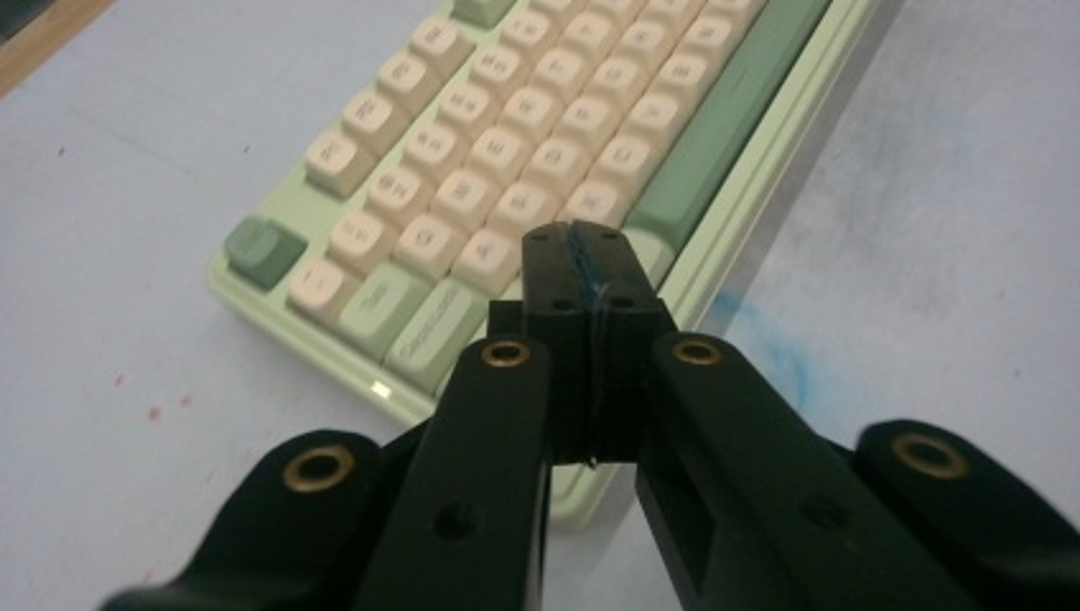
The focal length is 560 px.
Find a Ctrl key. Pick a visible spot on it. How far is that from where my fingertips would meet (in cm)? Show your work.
Where the fingertips would meet: at (565, 282), depth ≈ 10.8 cm
Ctrl key: at (263, 248), depth ≈ 16.7 cm
Forward = object depth − fingertip depth = 16.7 − 10.8 = 5.9 cm
Right of the fingertips ≈ -8.9 cm
Down from the fingertips ≈ -1.3 cm
Total distance = √(forward² + right² + down²) = √(5.9² + (-8.9)² + (-1.3)²) = 10.8 cm
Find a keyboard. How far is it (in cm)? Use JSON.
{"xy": [612, 113], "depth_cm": 17.6}
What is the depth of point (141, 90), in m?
0.279
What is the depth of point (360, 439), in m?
0.066
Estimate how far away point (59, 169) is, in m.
0.263
